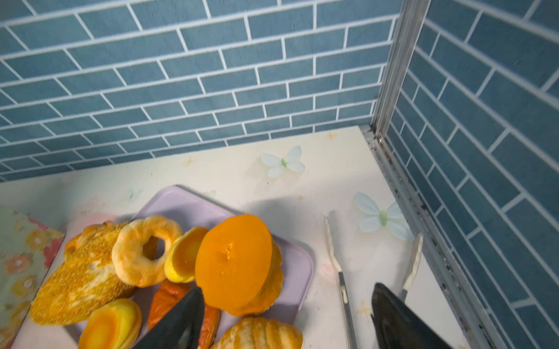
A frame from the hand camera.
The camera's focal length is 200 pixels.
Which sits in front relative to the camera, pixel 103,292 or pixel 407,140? Pixel 103,292
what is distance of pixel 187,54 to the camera 388 mm
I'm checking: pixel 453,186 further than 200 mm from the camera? Yes
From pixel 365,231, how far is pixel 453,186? 164 mm
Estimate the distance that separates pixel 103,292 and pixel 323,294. 325 mm
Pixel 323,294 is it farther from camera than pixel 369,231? No
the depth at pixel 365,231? 359 mm
